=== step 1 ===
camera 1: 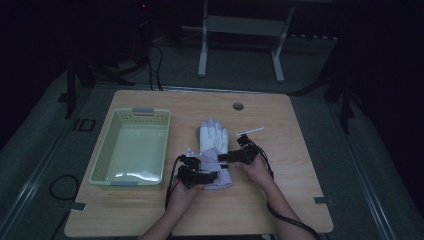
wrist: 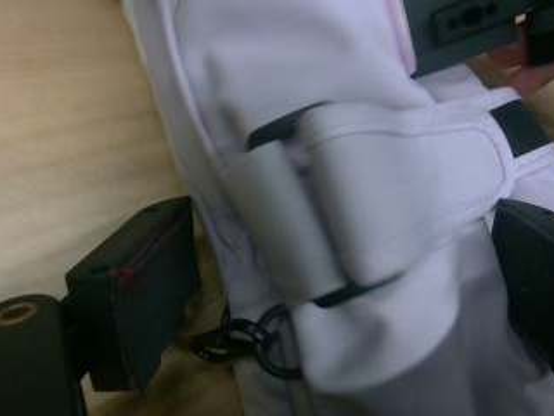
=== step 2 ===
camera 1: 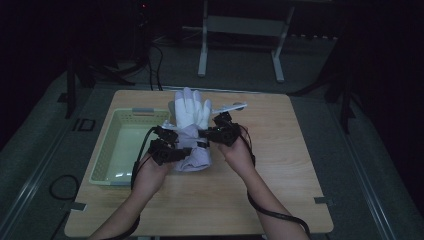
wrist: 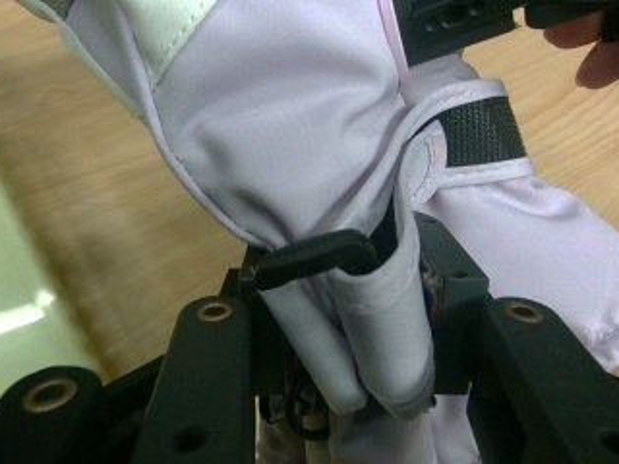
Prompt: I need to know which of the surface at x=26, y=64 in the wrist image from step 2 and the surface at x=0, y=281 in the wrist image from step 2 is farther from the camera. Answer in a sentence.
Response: The surface at x=26, y=64 in the wrist image from step 2 is more distant.

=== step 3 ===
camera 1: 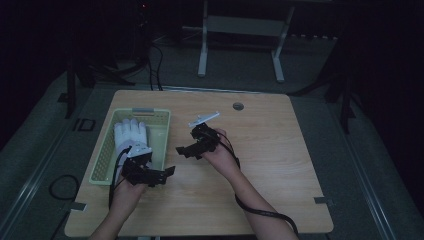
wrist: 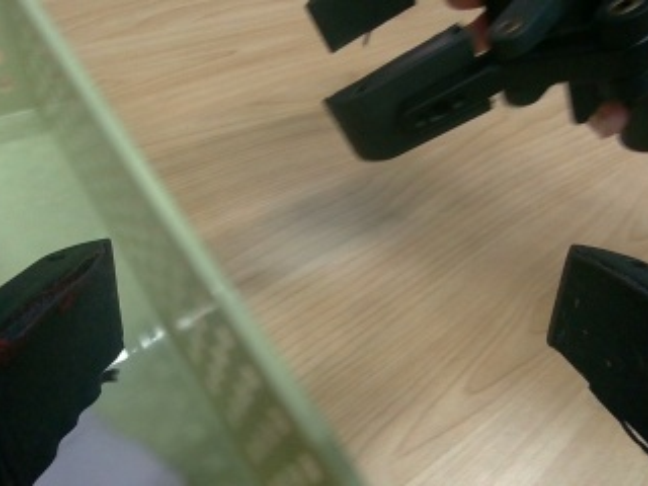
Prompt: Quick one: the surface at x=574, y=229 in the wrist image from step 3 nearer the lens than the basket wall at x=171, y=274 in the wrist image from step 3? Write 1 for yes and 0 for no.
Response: 0

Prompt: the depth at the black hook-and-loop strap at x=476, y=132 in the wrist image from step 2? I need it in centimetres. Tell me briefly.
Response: 10.3 centimeters or so.

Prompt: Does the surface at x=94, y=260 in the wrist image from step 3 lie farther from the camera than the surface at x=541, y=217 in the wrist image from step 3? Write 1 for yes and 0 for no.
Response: 0

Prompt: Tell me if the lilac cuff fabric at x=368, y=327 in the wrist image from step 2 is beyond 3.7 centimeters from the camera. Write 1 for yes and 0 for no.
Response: 1

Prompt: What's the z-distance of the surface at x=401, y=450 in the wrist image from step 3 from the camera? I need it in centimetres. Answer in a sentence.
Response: Its depth is about 19.8 centimeters.

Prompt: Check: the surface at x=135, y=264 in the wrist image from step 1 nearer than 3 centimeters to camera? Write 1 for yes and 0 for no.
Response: 0

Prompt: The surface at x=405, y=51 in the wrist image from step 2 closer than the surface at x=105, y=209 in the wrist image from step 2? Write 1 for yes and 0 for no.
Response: 1

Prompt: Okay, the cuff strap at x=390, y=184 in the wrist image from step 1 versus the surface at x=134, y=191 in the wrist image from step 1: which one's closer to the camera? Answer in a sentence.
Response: The cuff strap at x=390, y=184 in the wrist image from step 1 is the nearer one.

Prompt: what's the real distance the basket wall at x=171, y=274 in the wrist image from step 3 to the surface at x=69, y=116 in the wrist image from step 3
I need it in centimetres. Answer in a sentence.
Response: They're about 9.8 centimeters apart.

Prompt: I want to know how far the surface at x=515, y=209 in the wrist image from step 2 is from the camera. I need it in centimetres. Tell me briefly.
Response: 10.8 centimeters from the camera.

